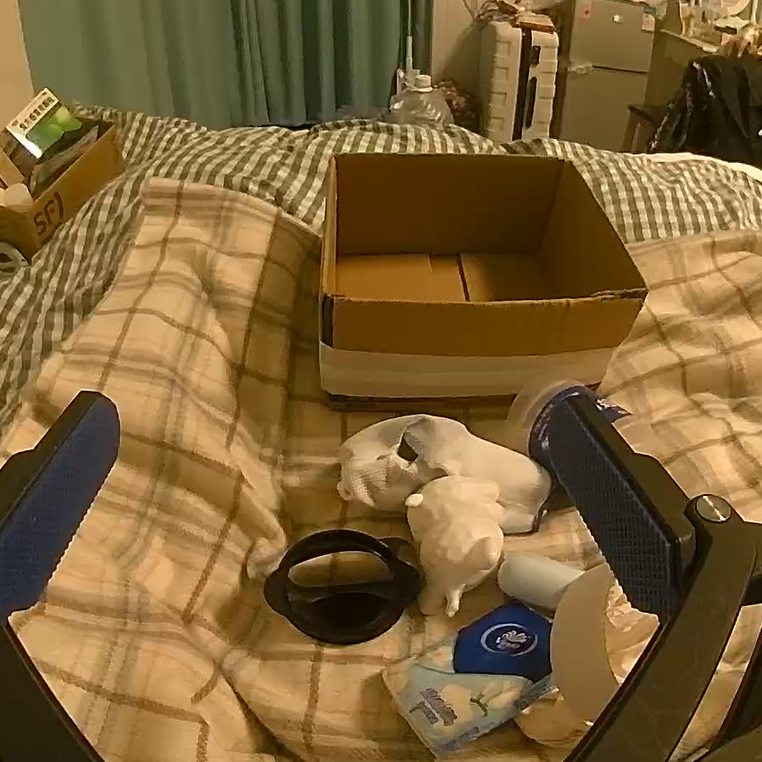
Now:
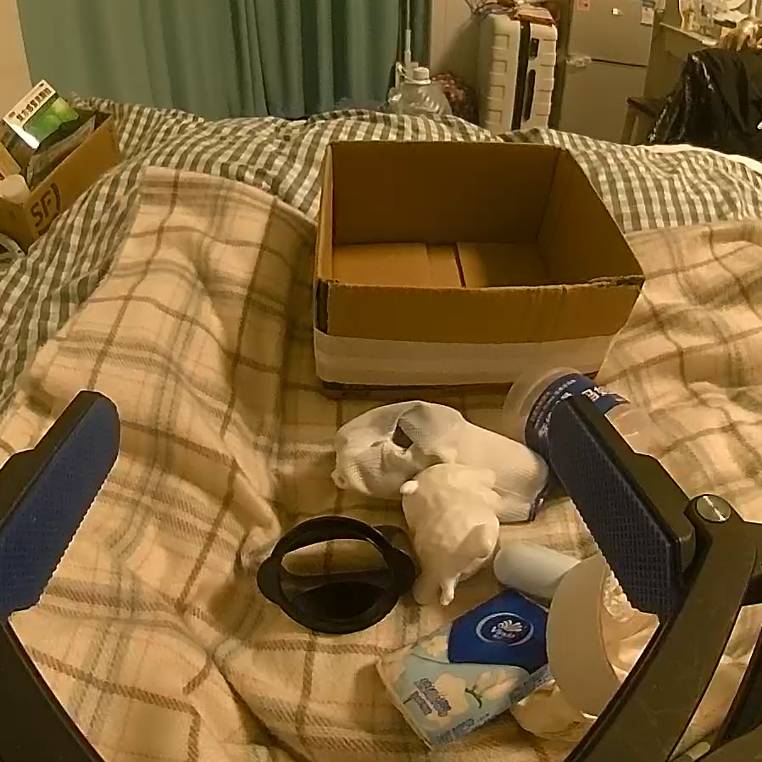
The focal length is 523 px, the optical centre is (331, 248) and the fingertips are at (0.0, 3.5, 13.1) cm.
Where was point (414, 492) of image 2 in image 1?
[419, 505]
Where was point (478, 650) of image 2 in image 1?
[482, 660]
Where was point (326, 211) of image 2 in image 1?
[330, 223]
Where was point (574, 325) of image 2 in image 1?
[577, 338]
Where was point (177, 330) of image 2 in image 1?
[182, 343]
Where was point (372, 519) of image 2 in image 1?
[377, 531]
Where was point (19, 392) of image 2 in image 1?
[24, 403]
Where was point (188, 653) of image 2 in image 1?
[195, 664]
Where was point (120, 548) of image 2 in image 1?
[127, 559]
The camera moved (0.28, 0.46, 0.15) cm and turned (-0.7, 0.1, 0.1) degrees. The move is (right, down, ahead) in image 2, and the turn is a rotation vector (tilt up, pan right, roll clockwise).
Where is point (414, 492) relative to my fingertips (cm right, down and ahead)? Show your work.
In image 1: (419, 505)
Lens distortion: too large to triangulate
Estimated depth: about 24.9 cm
Right of the camera: about 4.3 cm
Down from the camera: about 12.7 cm
Offset = (right, down, depth) - fingertips = (4.3, 12.7, 24.9) - (0.0, 3.5, 13.1) = (4.3, 9.2, 11.8) cm
If I closed now, would that point be between the fingertips? no
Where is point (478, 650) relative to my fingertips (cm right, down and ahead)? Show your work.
In image 1: (482, 660)
Lens distortion: too large to triangulate
Estimated depth: about 15.9 cm
Right of the camera: about 5.9 cm
Down from the camera: about 16.3 cm
Offset = (right, down, depth) - fingertips = (5.9, 16.3, 15.9) - (0.0, 3.5, 13.1) = (5.9, 12.8, 2.8) cm
If I closed now, would that point be between the fingertips? no
